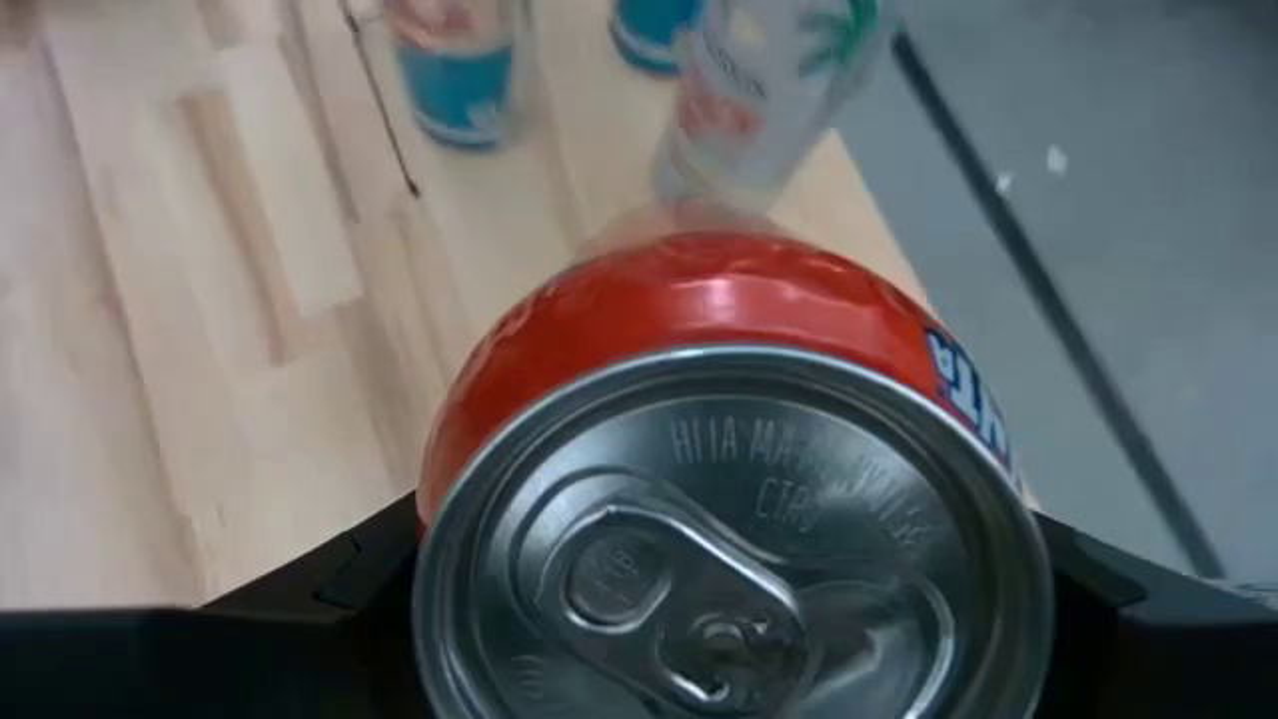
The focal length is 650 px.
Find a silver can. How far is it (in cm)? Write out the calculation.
Location: (733, 542)
Opposite edges: (430, 531), (1035, 531)
Apparent span = 1035 - 430 = 605 px
Real span ≈ 6.1 cm
Distance from the camera = focal length * real span / apparent span = 650 * 6.1 / 605 = 6.6 cm
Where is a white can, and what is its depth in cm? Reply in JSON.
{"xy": [779, 56], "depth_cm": 17.8}
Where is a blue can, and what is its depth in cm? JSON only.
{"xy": [454, 38], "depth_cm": 21.1}
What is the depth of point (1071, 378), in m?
1.435
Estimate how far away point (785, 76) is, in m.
0.184
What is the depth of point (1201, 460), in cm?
143.2
